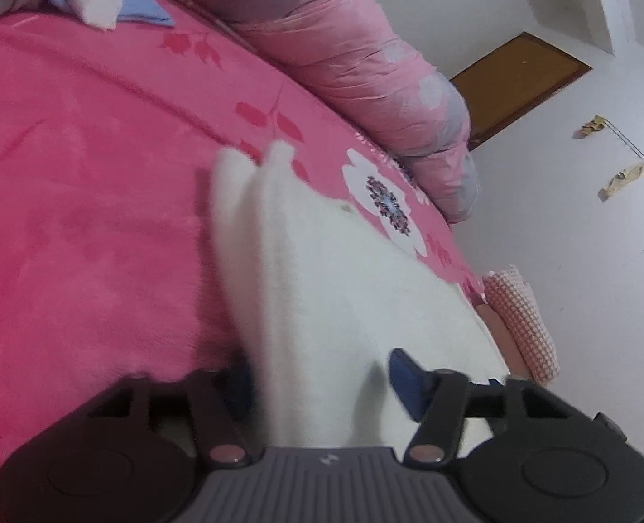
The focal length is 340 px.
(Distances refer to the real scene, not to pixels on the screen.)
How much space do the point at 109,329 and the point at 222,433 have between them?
6.2 centimetres

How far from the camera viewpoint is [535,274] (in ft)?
4.900

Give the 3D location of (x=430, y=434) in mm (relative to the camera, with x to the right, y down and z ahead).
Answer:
(24, 38, 65)

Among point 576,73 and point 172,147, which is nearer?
point 172,147

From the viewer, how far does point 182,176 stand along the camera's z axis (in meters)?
0.182

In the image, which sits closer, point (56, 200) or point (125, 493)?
point (125, 493)

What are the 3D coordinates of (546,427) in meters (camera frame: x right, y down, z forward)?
(0.052, 0.037, 0.058)

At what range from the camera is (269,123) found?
36.3 cm

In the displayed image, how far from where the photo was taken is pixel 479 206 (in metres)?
1.860

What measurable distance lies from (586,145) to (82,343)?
88.13 inches

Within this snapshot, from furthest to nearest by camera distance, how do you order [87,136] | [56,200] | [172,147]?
[172,147]
[87,136]
[56,200]

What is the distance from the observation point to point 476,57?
224.1 centimetres

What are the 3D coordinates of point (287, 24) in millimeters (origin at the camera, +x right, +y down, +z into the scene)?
(-54, -367, 429)

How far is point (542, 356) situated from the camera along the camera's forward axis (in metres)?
0.578

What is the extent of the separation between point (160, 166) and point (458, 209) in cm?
109.2

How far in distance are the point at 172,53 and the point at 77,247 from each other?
27.3 cm

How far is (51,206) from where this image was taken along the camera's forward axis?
9.9cm

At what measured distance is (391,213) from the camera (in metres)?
0.540

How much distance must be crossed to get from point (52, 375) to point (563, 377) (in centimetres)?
172.3

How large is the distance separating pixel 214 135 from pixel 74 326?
0.196m

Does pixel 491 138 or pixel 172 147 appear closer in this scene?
pixel 172 147

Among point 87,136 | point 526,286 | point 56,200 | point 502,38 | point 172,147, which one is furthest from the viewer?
point 502,38

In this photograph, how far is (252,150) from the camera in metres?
0.289
